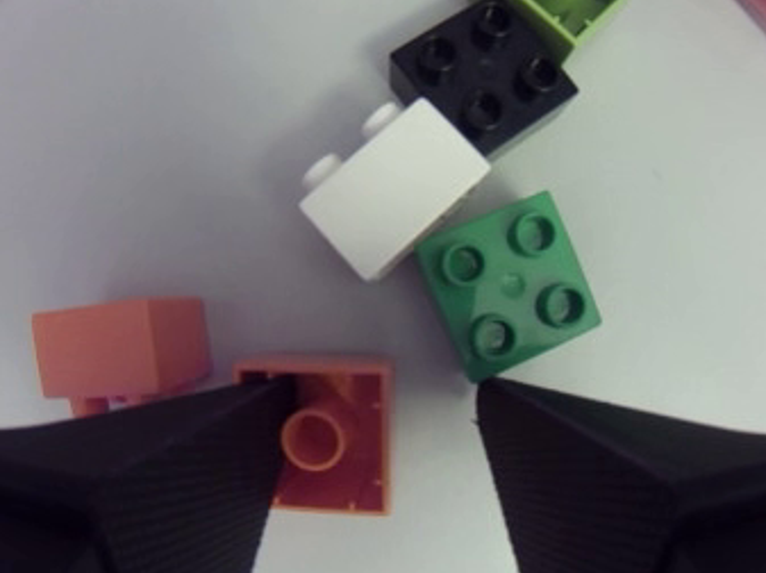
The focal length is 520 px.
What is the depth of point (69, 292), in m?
0.124
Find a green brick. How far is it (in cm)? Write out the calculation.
Position in the image: (501, 267)
Opposite edges: (479, 218), (537, 354)
Size in the image = sqrt((537 - 479)^2 + (354 - 218)^2) = 148 px
Actual size ≈ 3.1 cm
Depth = focal length * actual size / size in the image = 520 * 3.1 / 148 = 10.9 cm
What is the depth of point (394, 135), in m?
0.095
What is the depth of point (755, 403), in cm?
12.0
